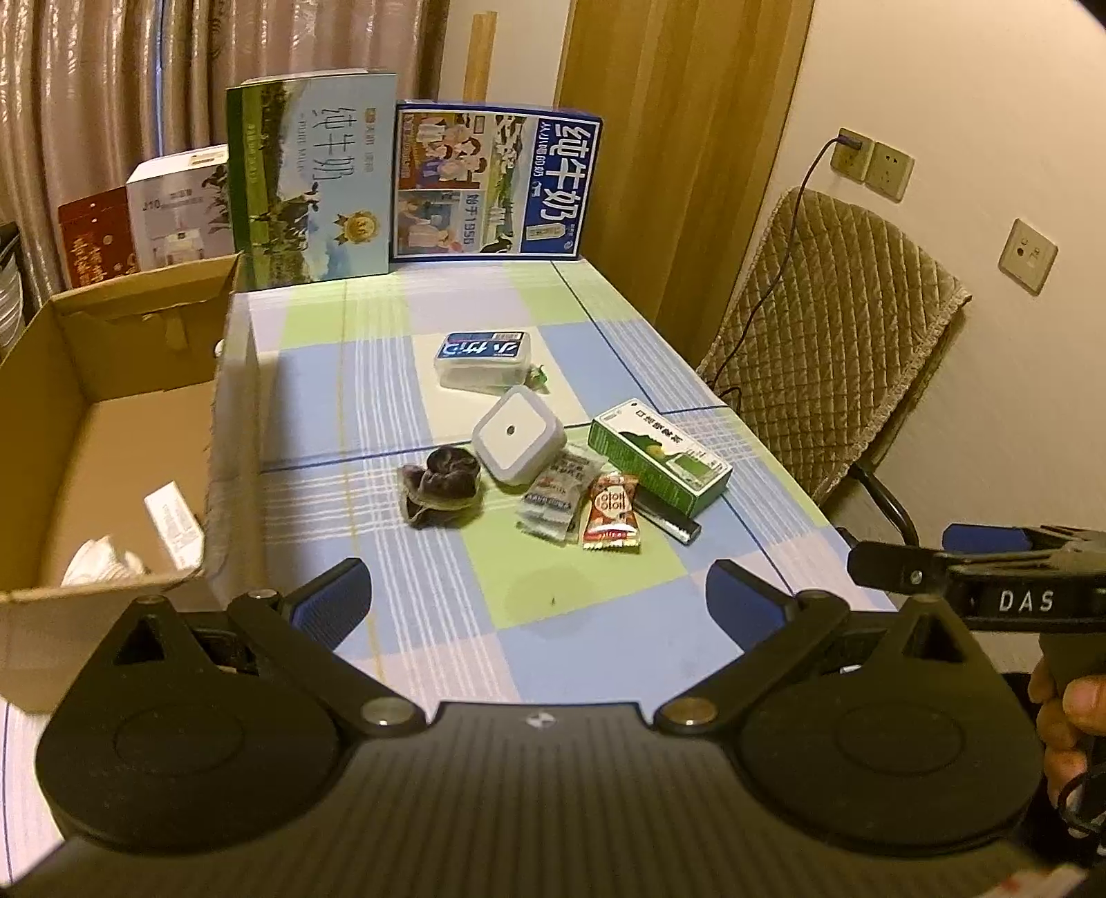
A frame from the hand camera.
If you set the blue label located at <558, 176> next to the green box located at <643, 444> on a table, which would be smaller? -> The green box
vertically in the picture, does the blue label go down or up to reach the green box located at <643, 444>? -> Down
Is the green box located at <643, 444> positioned nearer to the camera than the blue label, or farther away from it? Answer with closer or farther. -> Closer
